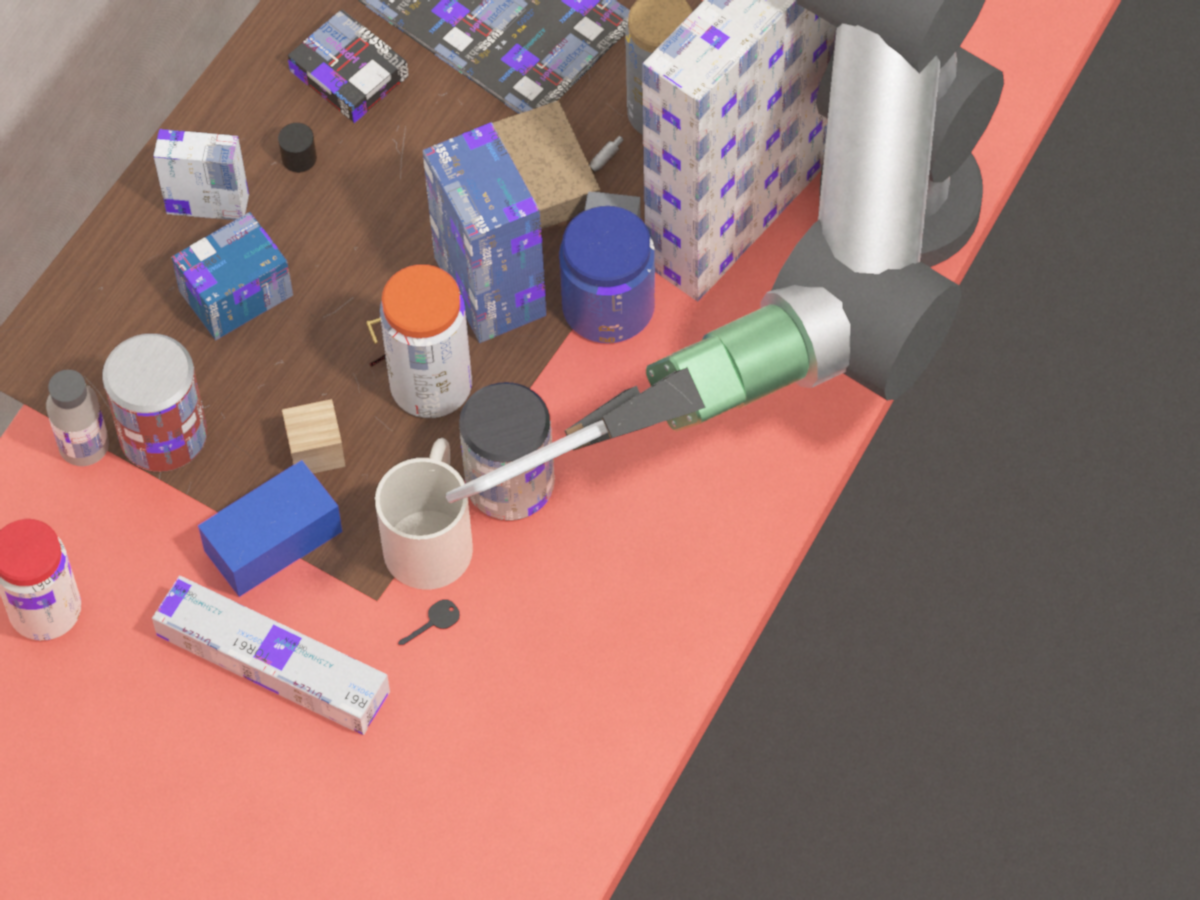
the key near [436, 619] range from camera: 3.12 metres
the jar near [426, 341] distance from the can near [155, 402]: 0.23 metres
3D distance between the mug near [424, 521] and the key near [436, 619]: 0.09 metres
measured depth of the can near [155, 402]: 3.10 metres
sensor-to-jar near [426, 341] distance: 3.10 metres
distance the spot at pixel [426, 334] to the spot at pixel [986, 621]: 1.24 metres
